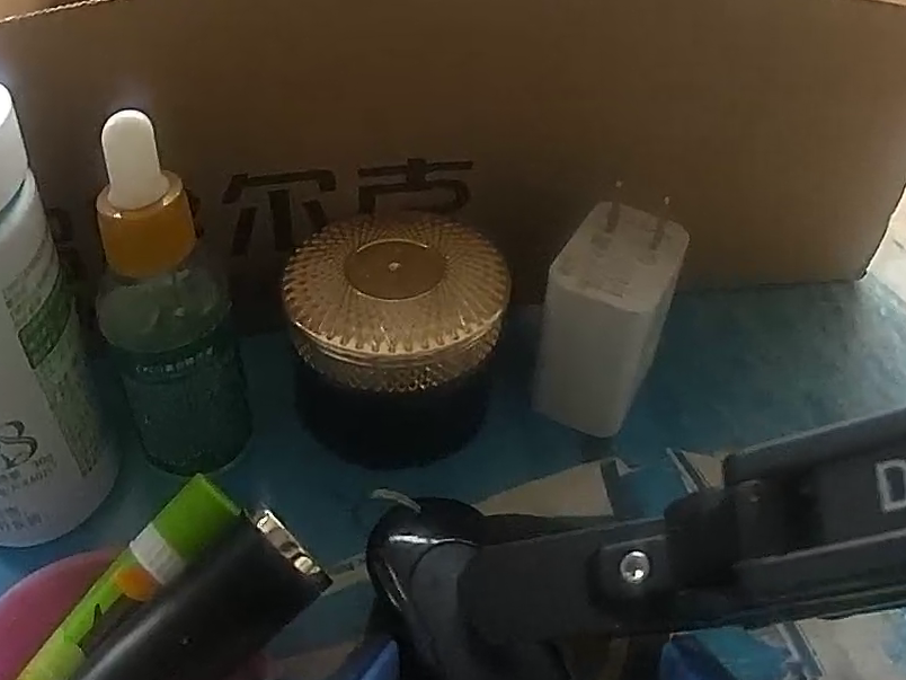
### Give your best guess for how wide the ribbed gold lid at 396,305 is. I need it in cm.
About 5.3 centimetres.

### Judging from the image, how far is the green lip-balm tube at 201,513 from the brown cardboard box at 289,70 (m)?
About 0.104 metres.

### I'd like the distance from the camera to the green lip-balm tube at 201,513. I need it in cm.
About 15.9 centimetres.

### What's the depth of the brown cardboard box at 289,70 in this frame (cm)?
About 18.0 centimetres.

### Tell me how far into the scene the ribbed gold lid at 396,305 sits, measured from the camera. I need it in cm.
About 19.6 centimetres.

